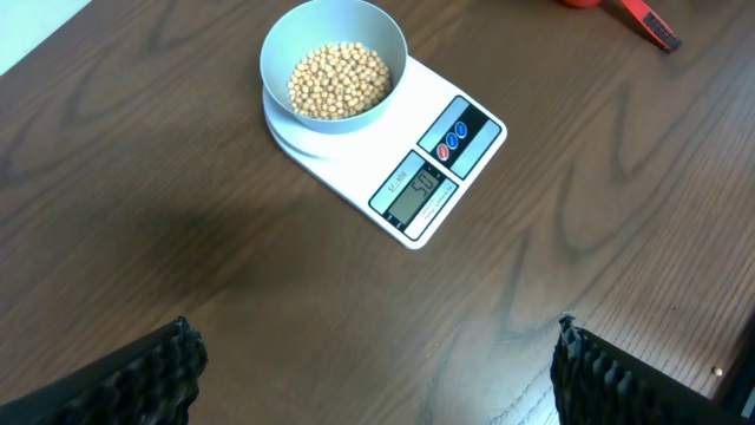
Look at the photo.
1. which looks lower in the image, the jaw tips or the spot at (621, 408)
the spot at (621, 408)
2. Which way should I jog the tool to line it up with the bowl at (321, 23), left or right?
left
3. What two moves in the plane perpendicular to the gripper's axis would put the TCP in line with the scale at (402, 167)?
right 2.0 cm / down 4.3 cm
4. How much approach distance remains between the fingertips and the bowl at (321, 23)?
30.7 cm
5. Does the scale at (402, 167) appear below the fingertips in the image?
no
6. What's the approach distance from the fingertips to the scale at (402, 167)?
26.0 cm
